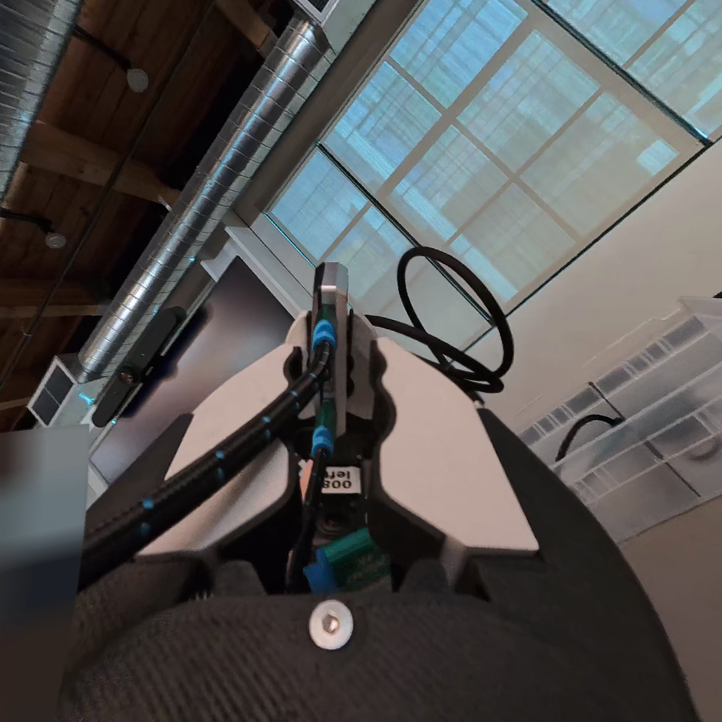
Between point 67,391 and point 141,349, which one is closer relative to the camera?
point 141,349

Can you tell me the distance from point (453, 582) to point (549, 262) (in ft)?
9.957

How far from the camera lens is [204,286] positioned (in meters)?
3.460

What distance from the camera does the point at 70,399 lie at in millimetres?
3044

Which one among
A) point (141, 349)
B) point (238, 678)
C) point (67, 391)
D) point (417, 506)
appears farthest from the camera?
point (67, 391)

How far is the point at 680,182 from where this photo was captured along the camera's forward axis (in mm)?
2400

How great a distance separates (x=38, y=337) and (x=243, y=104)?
2827 mm

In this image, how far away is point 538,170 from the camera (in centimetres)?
266.1

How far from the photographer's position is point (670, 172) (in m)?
2.457

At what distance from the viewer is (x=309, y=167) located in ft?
10.125

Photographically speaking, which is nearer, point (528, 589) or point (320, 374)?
point (528, 589)

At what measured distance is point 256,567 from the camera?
0.070m

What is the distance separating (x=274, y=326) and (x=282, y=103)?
1.601 meters

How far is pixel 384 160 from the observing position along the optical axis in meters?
2.929

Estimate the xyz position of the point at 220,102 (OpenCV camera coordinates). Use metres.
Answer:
(-1.077, -1.944, 2.762)

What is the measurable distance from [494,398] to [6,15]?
10.245ft

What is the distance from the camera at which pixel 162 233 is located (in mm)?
2650

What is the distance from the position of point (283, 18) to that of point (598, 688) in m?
3.512

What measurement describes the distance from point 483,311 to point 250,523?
297.8cm

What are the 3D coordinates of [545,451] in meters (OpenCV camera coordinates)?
(0.268, 0.135, 0.560)

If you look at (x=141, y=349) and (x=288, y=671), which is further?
(x=141, y=349)

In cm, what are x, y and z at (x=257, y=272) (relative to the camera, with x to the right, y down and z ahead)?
(-84.6, -70.9, 294.4)

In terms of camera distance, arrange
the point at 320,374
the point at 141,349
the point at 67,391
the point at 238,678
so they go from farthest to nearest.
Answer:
the point at 67,391, the point at 141,349, the point at 320,374, the point at 238,678
